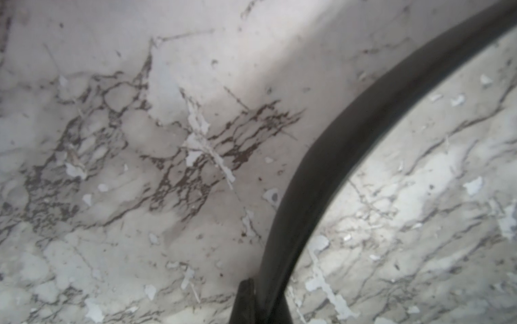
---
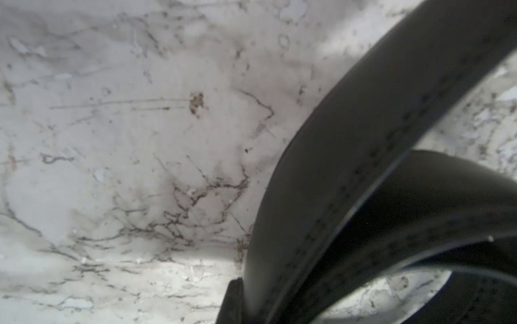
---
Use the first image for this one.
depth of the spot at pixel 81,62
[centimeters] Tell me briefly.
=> Around 8.3 centimeters.
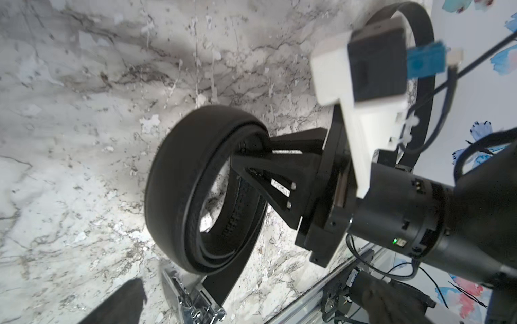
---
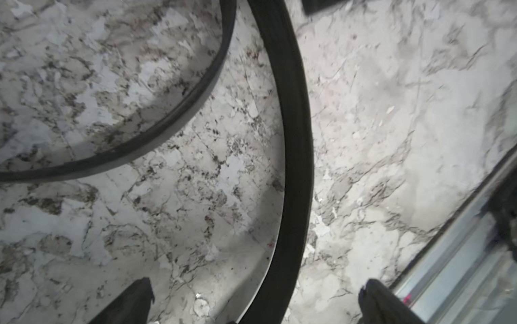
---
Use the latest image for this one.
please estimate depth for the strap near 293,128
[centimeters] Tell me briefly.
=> Its depth is about 15.4 centimeters.
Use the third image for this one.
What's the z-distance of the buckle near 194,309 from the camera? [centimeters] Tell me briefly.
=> Maybe 21.5 centimeters.
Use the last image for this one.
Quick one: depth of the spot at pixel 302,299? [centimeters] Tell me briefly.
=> 16.3 centimeters from the camera.
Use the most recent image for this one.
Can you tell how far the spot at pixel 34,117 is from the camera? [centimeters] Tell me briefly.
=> It's about 12.2 centimeters away.
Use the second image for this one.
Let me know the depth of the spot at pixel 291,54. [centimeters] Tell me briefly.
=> The spot at pixel 291,54 sits about 7.9 centimeters away.
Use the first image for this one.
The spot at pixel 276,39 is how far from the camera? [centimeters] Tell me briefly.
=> 8.0 centimeters or so.
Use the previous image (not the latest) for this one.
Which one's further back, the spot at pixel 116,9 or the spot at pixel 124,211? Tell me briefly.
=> The spot at pixel 124,211 sits farther back.
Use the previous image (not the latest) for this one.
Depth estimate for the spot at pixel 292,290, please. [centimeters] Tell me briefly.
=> The camera is 37.3 centimeters from the spot at pixel 292,290.
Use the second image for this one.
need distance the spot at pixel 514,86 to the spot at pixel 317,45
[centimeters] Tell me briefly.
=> I'd say 8.1 centimeters.
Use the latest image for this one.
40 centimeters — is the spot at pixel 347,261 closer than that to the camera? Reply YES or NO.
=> YES.
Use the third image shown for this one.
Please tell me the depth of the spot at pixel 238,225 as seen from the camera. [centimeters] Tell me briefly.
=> 20.7 centimeters.
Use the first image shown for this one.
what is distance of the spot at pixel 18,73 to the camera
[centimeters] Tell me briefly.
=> 8.4 centimeters or so.
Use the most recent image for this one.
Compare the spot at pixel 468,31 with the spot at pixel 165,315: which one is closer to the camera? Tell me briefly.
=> I'd say the spot at pixel 165,315.
